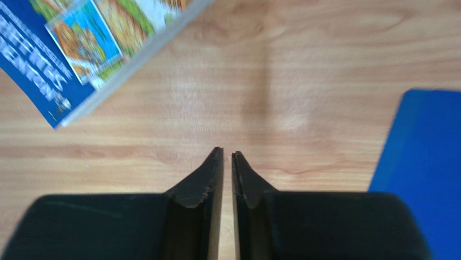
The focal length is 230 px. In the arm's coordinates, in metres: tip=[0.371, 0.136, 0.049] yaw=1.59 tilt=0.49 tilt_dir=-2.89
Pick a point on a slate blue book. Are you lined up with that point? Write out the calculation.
Slate blue book: pixel (418, 169)
Where the gripper would land: (233, 132)
Error right in the image ≈ 0.142 m
Error up in the image ≈ -0.024 m
Image right, in the arm's axes = (cos(yaw), sin(yaw)) = (cos(1.59), sin(1.59)) = (-0.019, 1.000)
Image up, in the arm's axes = (-sin(yaw), cos(yaw)) = (-1.000, -0.019)
Move = error right * image right + error up * image up = 0.142 * (-0.019, 1.000) + (-0.024) * (-1.000, -0.019) = (0.021, 0.142) m
Target = tip + move = (0.371, 0.136) + (0.021, 0.142) = (0.392, 0.278) m
Distance to move = sqrt(0.021^2 + 0.142^2) = 0.144 m
Lined up (within 0.02 m)? 0.144 >= 0.02, so no
